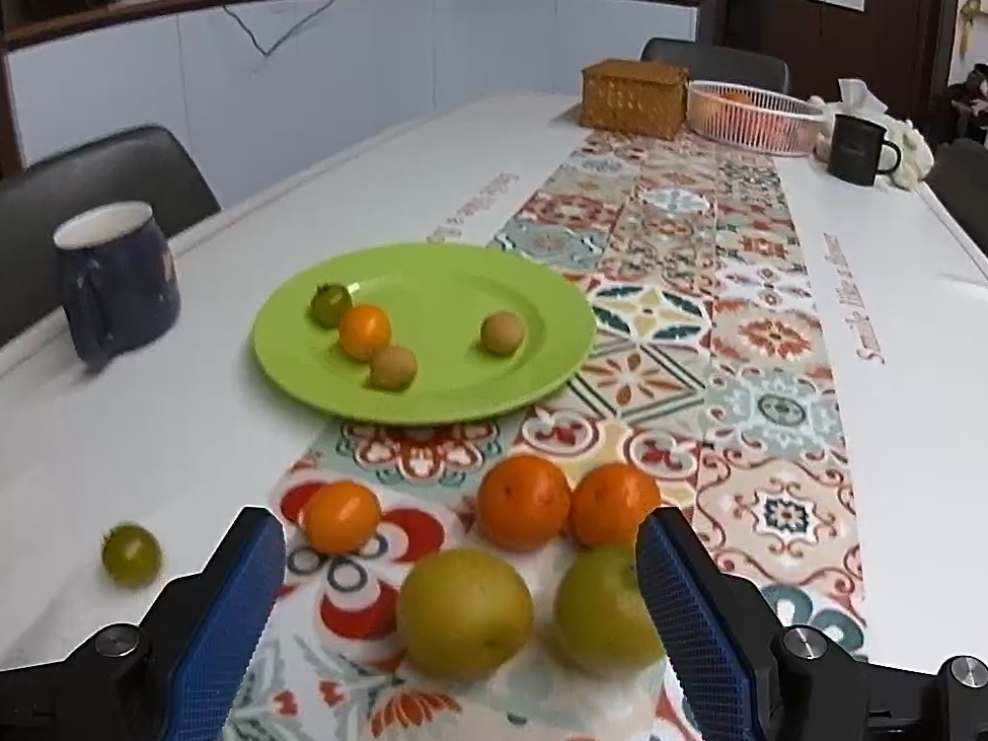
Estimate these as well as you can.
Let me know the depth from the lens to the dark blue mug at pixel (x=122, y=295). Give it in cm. About 38.0 cm from the camera.
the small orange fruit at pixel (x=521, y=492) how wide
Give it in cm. 3.9 cm
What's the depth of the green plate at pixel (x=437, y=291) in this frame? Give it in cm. About 46.1 cm from the camera.
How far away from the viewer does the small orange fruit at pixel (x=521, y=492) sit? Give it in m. 0.255 m from the camera.
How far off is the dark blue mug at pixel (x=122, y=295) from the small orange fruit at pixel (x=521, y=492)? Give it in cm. Best guess: 30.0 cm.
